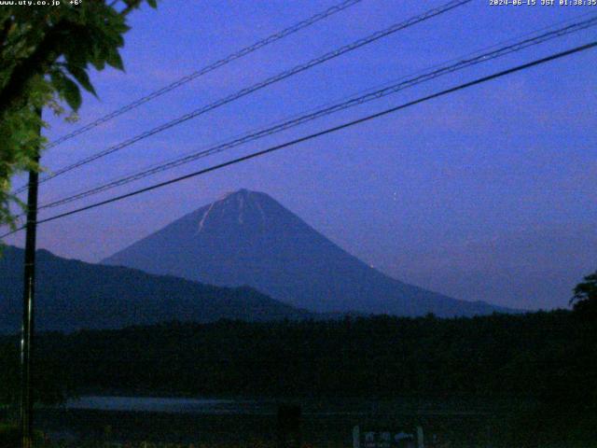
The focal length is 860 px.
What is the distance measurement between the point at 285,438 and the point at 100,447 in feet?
28.4

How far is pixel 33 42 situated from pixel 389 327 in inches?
1893

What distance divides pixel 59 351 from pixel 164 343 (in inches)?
299

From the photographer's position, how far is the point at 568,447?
18.0 m

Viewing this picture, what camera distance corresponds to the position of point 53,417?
31.6m

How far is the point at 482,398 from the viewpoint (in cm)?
4047

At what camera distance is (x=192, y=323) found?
65.0m

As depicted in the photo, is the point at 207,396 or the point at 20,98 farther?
the point at 207,396

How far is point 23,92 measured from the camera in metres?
4.90

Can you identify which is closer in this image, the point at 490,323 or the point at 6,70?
the point at 6,70

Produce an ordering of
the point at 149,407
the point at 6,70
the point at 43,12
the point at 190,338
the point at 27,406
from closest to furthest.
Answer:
1. the point at 43,12
2. the point at 6,70
3. the point at 27,406
4. the point at 149,407
5. the point at 190,338

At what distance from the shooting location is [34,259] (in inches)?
784

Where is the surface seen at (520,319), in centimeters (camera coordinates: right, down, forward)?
(1150, 496, 4456)

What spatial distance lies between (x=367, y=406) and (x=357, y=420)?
35.9ft

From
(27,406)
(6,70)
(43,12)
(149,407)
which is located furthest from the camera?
(149,407)

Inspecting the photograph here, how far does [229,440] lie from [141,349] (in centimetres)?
3956

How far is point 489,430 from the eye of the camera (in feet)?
68.9

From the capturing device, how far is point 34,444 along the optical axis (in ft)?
68.0

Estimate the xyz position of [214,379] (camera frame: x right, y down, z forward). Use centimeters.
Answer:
(-540, 994, 5494)

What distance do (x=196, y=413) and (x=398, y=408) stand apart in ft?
37.6

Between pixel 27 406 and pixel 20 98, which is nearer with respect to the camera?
pixel 20 98

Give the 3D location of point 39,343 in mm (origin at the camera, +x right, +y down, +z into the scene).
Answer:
(-19394, 8911, 64312)

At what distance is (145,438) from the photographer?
2330 cm
